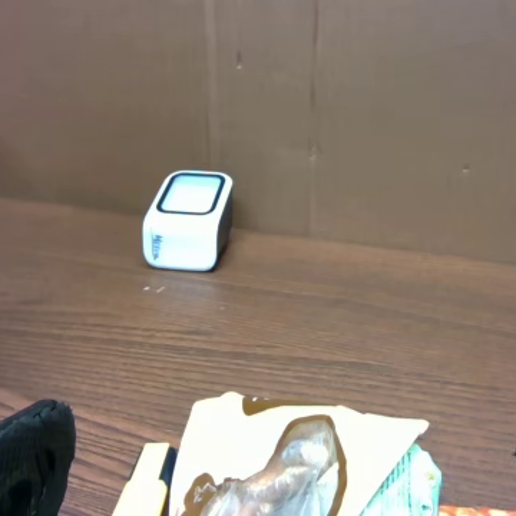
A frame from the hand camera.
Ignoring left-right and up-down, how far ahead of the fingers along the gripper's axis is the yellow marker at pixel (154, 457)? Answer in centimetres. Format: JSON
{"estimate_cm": 13.1}
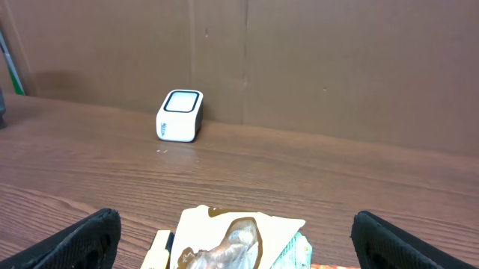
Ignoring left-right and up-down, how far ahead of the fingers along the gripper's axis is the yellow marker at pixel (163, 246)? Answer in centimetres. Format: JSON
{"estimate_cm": 12.1}
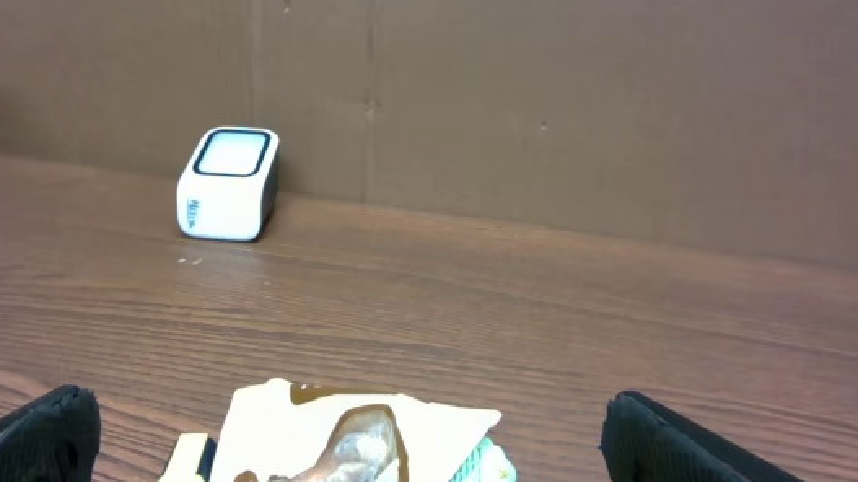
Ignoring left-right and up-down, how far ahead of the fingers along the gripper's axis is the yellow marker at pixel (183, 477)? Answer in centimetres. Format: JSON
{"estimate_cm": 11.3}
